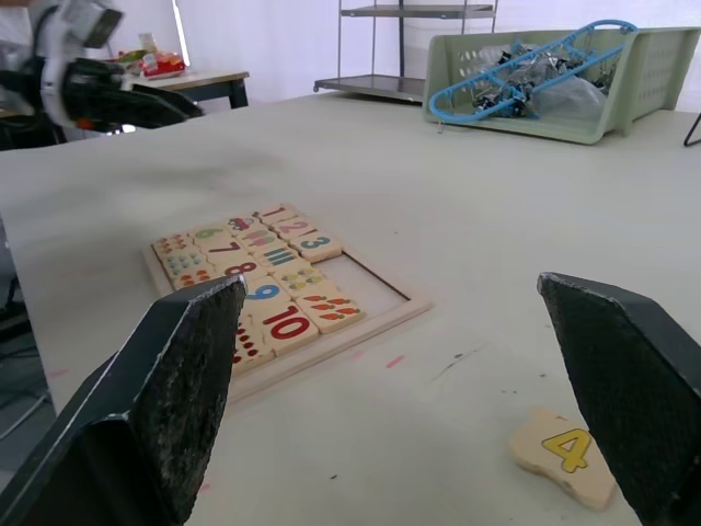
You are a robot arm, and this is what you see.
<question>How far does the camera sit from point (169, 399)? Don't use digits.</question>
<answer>sixty-four millimetres</answer>
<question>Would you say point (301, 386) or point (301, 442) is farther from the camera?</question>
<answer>point (301, 386)</answer>
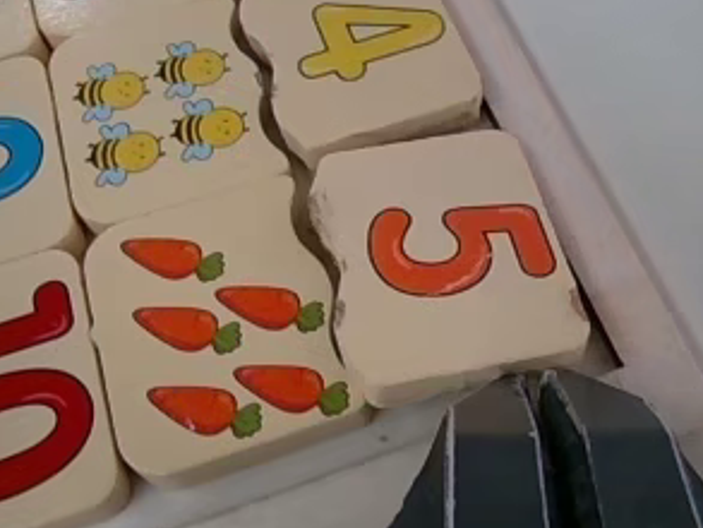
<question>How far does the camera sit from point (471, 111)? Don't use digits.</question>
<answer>one hundred twenty-eight millimetres</answer>
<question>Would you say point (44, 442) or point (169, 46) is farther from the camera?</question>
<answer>point (169, 46)</answer>
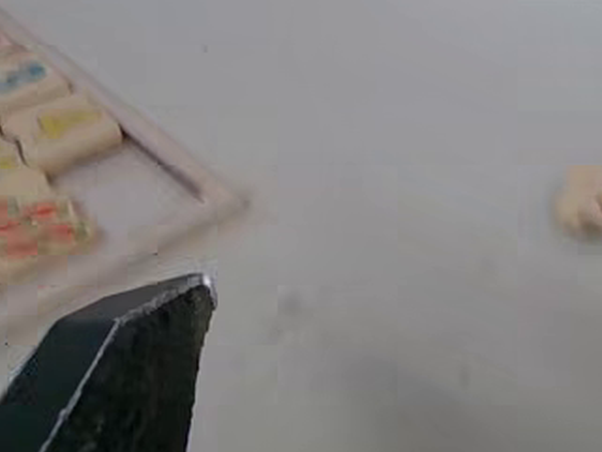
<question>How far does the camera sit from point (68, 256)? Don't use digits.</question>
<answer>one hundred ninety-four millimetres</answer>
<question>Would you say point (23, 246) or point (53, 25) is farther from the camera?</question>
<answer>point (53, 25)</answer>
